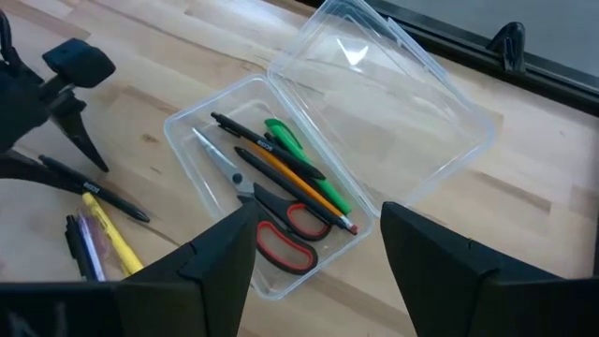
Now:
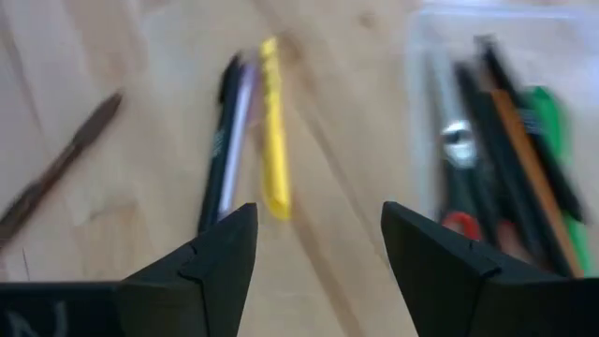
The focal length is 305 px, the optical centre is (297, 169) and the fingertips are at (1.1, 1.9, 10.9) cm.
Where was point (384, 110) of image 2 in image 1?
[188, 190]
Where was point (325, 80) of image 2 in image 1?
[143, 195]
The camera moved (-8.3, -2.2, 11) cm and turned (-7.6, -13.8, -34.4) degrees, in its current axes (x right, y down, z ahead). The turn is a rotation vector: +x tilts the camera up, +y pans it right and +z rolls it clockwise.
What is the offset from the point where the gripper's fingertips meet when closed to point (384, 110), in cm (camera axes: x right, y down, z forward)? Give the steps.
In image 1: (188, 190)
Lens distortion: small
Corrected for the turn = (188, 190) rotated by (7.6, 13.8, 34.4) degrees = (279, 110)
Disparity in x = 279 - 384 = -105 px
Pixels from centre = 279 - 297 = -18 px
Depth = (focal length * move right - pixels from centre * move ahead) / disparity = (305 * (-8.3) - (-18) * 11) / (-105) = (-2531.5 - (-198)) / (-105) = -2333.5 / (-105) = 22.2 cm
Right of the camera = (x - centre x) * depth / focal length = (384 - 297) * 22.2 / 305 = 6.3 cm
Down from the camera = (y - centre y) * depth / focal length = (110 - 169) * 22.2 / 305 = -4.3 cm
From the fingertips = (right, down, depth) - fingertips = (6.3, -4.3, 22.2) - (1.1, 1.9, 10.9) = (5.2, -6.2, 11.3) cm
Would the fingertips close on that exact spot? no
